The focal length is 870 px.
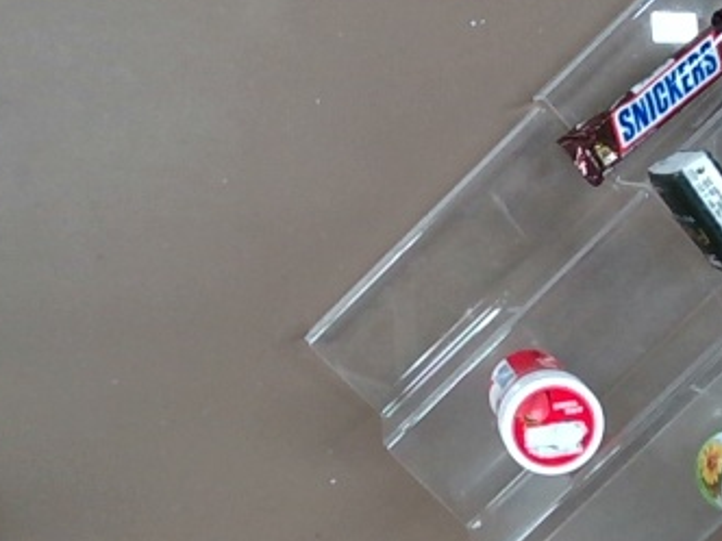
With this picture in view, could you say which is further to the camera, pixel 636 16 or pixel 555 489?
pixel 636 16

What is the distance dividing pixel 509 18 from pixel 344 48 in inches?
4.55

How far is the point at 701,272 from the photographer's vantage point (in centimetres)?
59.5

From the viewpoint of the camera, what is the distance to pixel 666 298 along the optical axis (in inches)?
23.54

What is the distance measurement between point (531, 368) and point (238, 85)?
11.89 inches

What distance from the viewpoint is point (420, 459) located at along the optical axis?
0.597m

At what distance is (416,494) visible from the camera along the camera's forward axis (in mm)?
627

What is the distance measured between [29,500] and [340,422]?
0.230 m

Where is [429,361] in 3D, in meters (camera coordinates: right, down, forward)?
(0.049, 0.065, 0.610)

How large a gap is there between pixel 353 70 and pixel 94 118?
180 mm

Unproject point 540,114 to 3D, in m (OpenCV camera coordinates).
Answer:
(0.124, -0.108, 0.588)

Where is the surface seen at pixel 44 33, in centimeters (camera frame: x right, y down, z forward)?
(-21.2, -16.0, 60.5)

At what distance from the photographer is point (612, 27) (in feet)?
1.911

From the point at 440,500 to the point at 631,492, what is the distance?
0.153m

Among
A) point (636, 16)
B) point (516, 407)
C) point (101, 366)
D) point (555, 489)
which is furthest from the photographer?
point (101, 366)

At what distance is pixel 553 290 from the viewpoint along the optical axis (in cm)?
59.4

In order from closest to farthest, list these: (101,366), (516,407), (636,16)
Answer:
(516,407) → (636,16) → (101,366)

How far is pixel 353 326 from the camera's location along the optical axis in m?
0.615

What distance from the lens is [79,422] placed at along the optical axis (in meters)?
0.636

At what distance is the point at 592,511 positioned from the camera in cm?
53.1

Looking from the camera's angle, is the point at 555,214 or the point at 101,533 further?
the point at 101,533

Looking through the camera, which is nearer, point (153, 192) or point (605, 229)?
point (605, 229)

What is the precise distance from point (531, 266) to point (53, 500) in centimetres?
38.2
